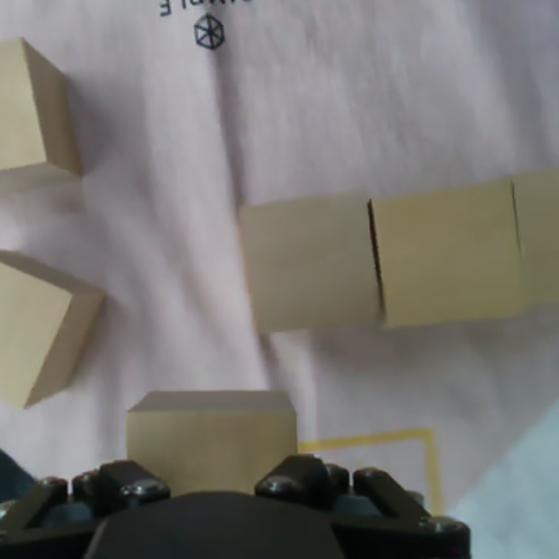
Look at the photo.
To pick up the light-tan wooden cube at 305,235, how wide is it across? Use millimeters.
Around 58 millimeters, I'd say.

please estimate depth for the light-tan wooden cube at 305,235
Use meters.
0.32 meters from the camera.

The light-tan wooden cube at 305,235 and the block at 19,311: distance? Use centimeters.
approx 14 centimeters

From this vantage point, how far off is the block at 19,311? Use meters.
About 0.33 meters from the camera.

